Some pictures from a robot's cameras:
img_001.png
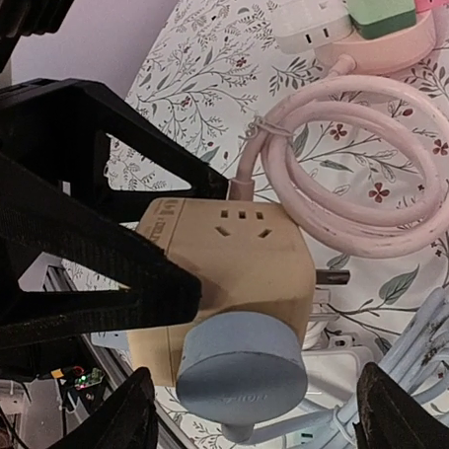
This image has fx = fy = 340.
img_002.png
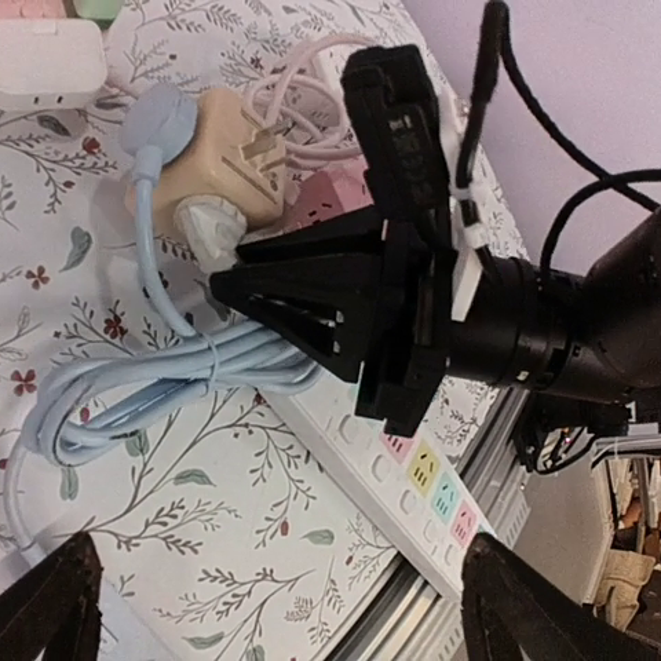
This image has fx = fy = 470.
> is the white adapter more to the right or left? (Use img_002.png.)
left
